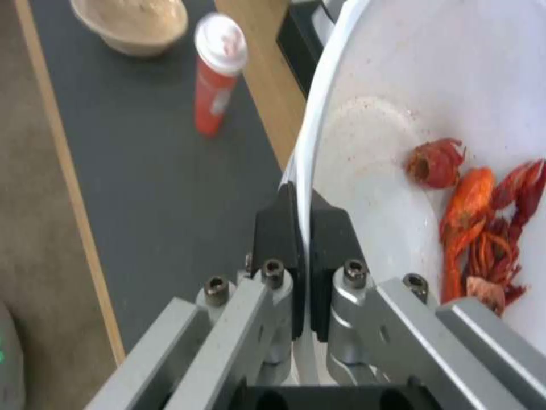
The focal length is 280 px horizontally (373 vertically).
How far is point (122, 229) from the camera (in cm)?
50.8
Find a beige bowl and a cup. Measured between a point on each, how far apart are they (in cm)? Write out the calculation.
Beige bowl: at (137, 27), depth ≈ 62.2 cm
Cup: at (220, 44), depth ≈ 46.7 cm
Offset across the image ≈ 24.0 cm
Depth offset = 62.2 − 46.7 = 15.5 cm
Straight-line distance = √(offset across the image² + depth offset²) = √(24.0² + 15.5²) = 28.6 cm
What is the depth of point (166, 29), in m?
0.625
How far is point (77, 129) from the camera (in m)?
0.525
